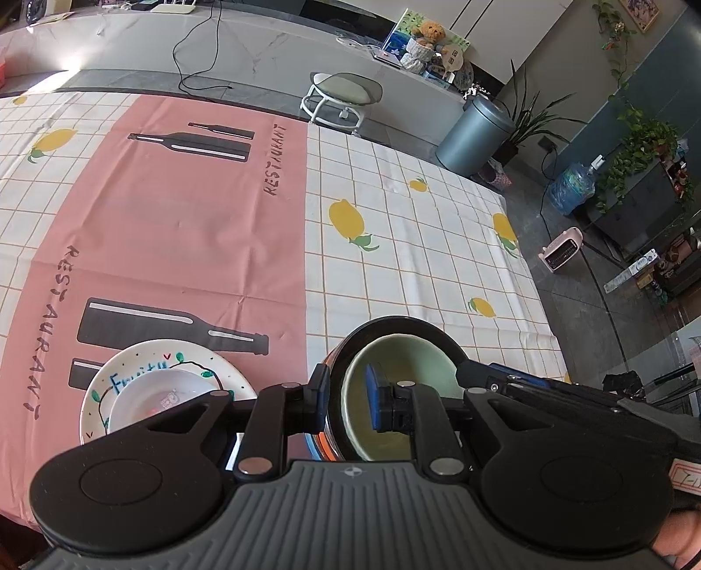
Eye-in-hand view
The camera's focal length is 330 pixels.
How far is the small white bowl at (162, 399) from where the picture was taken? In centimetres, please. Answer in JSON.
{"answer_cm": 19.1}

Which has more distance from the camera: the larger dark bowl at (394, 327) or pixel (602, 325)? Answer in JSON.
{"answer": "pixel (602, 325)"}

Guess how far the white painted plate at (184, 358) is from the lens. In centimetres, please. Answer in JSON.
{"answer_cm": 21.4}

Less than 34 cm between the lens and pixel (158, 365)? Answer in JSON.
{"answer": true}

